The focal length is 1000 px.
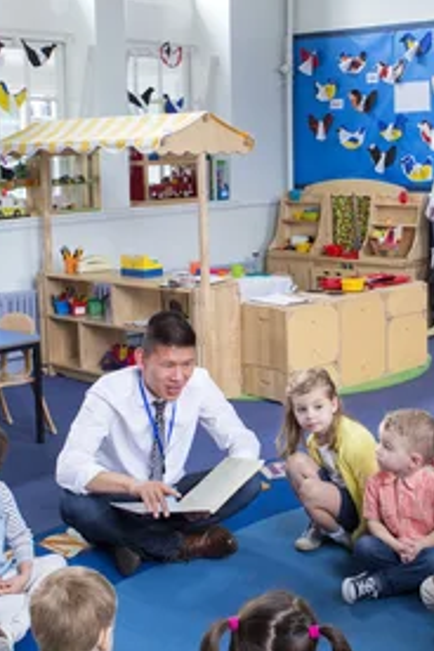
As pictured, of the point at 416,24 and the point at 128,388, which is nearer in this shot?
the point at 128,388

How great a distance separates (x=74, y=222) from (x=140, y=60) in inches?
67.3

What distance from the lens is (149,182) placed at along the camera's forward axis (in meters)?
7.93

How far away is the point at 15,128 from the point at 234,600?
4.64m

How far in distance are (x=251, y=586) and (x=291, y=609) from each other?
5.40 ft

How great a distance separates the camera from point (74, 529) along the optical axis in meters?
3.84

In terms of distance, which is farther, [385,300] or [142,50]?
[142,50]

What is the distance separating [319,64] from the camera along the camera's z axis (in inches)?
339

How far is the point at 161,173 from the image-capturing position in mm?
8043

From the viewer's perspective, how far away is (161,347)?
3407 mm

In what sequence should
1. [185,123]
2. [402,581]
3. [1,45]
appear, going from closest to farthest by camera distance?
1. [402,581]
2. [185,123]
3. [1,45]

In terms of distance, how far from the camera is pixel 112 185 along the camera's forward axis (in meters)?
7.48

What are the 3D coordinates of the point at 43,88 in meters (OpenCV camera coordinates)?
(-1.27, -1.74, 7.29)

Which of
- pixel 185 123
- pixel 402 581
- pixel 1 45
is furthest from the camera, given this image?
pixel 1 45

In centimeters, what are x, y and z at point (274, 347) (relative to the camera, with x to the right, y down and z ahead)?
(34, 13, 584)

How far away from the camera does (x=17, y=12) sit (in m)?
7.01

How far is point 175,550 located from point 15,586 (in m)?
0.67

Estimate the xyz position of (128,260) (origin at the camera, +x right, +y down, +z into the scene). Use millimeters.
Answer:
(-567, -421, 6464)

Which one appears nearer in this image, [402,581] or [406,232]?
[402,581]

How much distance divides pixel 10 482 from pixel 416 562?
2.02 metres

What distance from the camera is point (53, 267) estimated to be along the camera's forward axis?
685 centimetres

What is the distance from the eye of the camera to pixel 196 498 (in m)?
3.56

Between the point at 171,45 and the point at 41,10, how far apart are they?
1340 millimetres
